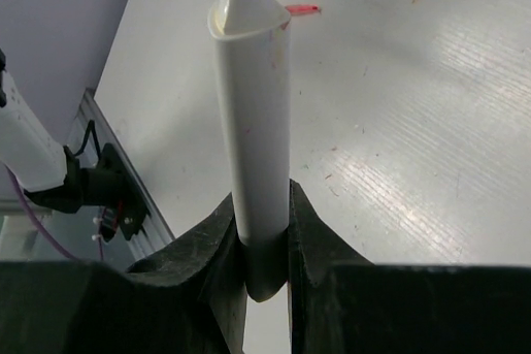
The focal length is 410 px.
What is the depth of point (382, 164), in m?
0.35
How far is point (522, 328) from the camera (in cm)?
3.1
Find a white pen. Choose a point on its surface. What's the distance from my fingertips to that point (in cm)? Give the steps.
Where the fingertips would meet: at (269, 191), depth ~ 14.9 cm
White pen: at (253, 122), depth ~ 7.2 cm
Forward = object depth - fingertip depth = 7.2 - 14.9 = -7.7 cm
Right of the fingertips ~ 0.0 cm
Down from the fingertips ~ -2.2 cm
Distance = sqrt(forward**2 + right**2 + down**2) = sqrt((-7.7)**2 + 0.0**2 + (-2.2)**2) = 8.0 cm
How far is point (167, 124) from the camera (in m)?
0.62
